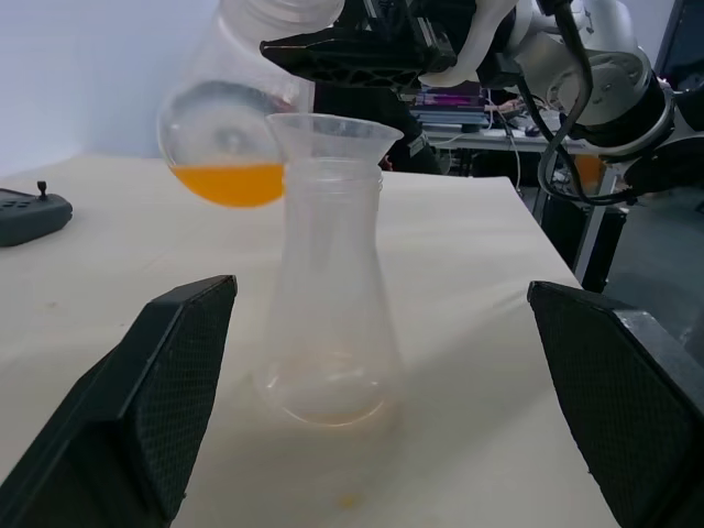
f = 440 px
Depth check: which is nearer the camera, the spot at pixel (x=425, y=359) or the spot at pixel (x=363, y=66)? spot at pixel (x=363, y=66)
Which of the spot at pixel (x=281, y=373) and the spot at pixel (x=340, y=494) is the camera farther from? spot at pixel (x=281, y=373)
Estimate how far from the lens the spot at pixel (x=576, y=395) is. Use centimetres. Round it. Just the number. 8
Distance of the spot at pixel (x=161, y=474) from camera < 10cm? Yes
